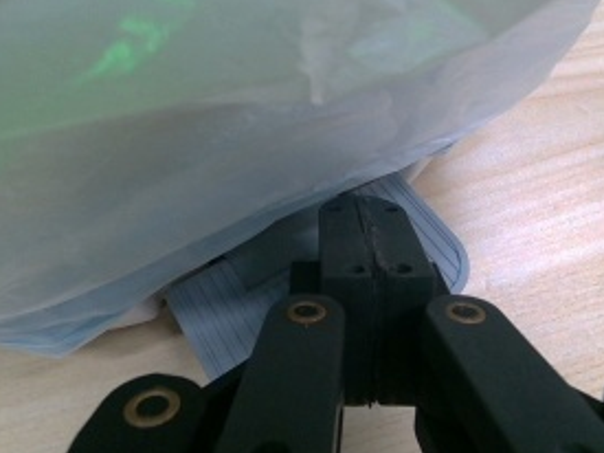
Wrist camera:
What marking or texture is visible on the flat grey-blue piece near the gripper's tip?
It bears narrow parallel lines that give it a ribbed appearance.
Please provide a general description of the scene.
A black gripper with its jaws together extends from the bottom of the view towards a flat, grey-blue lined object. A translucent bag with a green area showing on it hangs over part of that object. The surface beneath has a light wood-grain appearance.
Quick one: depth of the ribbed grey pedal at column 216, row 308? Give it in m. Answer in JSON.
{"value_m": 0.098}
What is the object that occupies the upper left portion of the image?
It is a translucent, whitish plastic bag.
